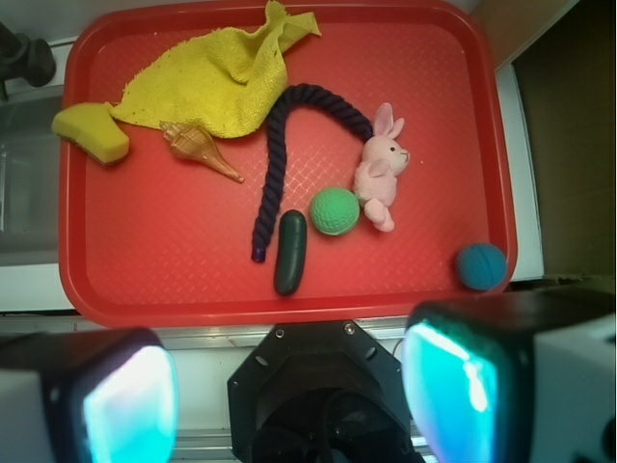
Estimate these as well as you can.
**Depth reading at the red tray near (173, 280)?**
approximately 11.0 in

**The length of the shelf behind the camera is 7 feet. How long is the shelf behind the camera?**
The shelf behind the camera is 7 feet long.

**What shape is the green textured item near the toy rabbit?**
It is round like a ball.

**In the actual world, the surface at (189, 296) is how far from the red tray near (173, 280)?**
approximately 0.8 in

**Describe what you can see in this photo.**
A red tray holds a yellow cloth, a yellow object, a shell-like item, a dark twisted rope, a pink toy rabbit, a green ball, a dark green cucumber-like object and a blue ball. Parts of a gripper with glowing blue-green tips show at the bottom of the picture.

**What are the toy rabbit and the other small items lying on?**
They are lying on a red tray with a textured surface.

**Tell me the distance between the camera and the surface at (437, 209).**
approximately 11.3 in

